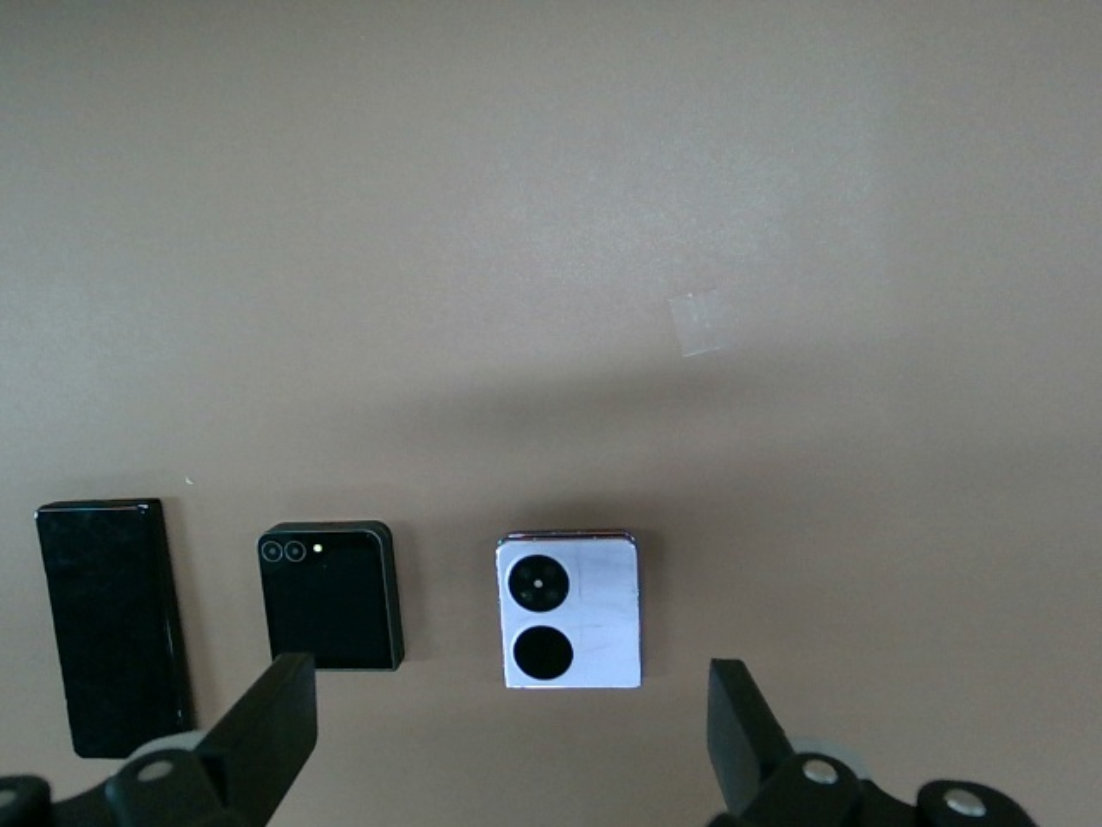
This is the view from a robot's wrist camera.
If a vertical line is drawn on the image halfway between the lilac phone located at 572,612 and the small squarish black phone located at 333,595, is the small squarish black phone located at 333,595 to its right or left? left
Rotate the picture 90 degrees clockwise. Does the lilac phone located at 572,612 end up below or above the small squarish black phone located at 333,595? below
